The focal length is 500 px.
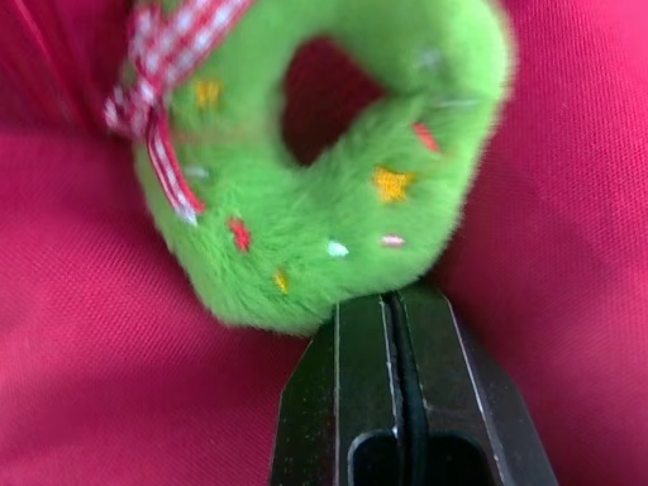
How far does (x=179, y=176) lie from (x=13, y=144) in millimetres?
37

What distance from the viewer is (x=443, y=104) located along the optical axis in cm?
7.2

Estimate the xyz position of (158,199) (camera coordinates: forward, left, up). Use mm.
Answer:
(83, 27, 7)

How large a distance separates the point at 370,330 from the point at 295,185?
0.083 feet

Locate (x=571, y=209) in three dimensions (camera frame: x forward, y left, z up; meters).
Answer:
(0.075, -0.038, 0.005)

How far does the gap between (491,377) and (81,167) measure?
79 millimetres

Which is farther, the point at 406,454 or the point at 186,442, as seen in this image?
the point at 186,442

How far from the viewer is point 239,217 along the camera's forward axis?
78mm

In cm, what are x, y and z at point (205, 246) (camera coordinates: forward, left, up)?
(8.0, 1.9, -0.1)

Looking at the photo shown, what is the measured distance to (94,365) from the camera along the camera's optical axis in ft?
0.289

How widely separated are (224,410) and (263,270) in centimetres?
2.7

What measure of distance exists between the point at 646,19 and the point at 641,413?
60 millimetres

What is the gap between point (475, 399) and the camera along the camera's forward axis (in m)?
0.060

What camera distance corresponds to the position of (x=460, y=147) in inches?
2.89

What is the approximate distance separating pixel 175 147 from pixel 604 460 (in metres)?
0.080

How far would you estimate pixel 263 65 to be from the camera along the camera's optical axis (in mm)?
74

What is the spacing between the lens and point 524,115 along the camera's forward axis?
3.02 inches

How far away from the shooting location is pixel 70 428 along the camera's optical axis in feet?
0.286

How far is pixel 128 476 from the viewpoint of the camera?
0.275 ft
